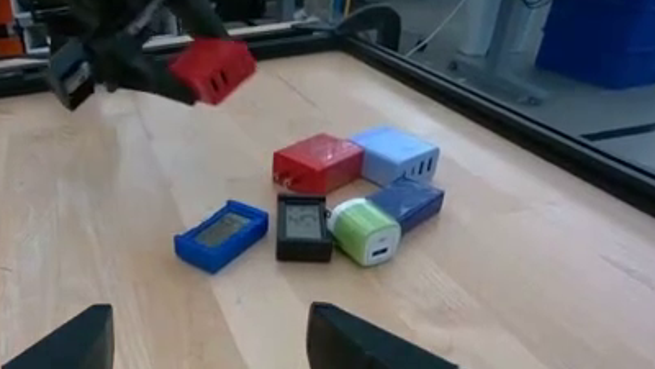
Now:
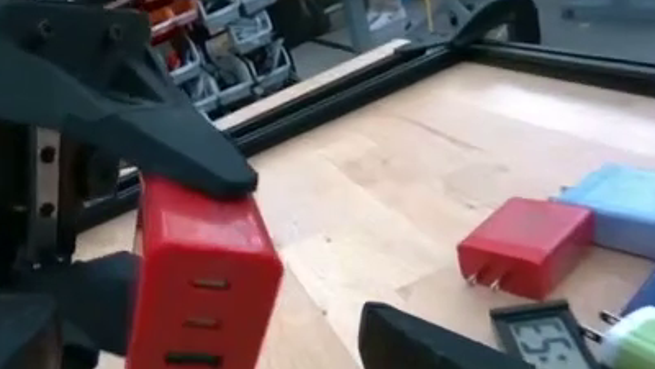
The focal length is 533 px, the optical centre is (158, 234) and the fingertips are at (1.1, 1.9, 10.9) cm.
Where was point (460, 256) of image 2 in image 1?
[274, 160]
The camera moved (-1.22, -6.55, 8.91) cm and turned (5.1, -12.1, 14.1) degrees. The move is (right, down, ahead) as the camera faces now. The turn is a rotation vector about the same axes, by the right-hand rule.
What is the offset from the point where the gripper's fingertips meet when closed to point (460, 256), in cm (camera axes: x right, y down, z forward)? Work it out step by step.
Same point in image 1: (274, 160)
Lens distortion: small
Without the rotation = (274, 160) rotated by (-5.1, 12.1, -14.1) degrees = (379, 162)
Disparity in y = 162 - 256 = -94 px
Pixels from centre = 162 - 234 = -72 px
Depth = (focal length * move down - pixels from centre * move ahead) / disparity = (533 * (-6.55) - (-72) * 8.91) / (-94) = (-3491.15 - (-641.52)) / (-94) = -2849.63 / (-94) = 30.3 cm
Right of the camera: about 17.4 cm
Down from the camera: about 1.3 cm
Offset = (right, down, depth) - fingertips = (17.4, 1.3, 30.3) - (1.1, 1.9, 10.9) = (16.3, -0.6, 19.4) cm
Would the fingertips close on that exact spot? no
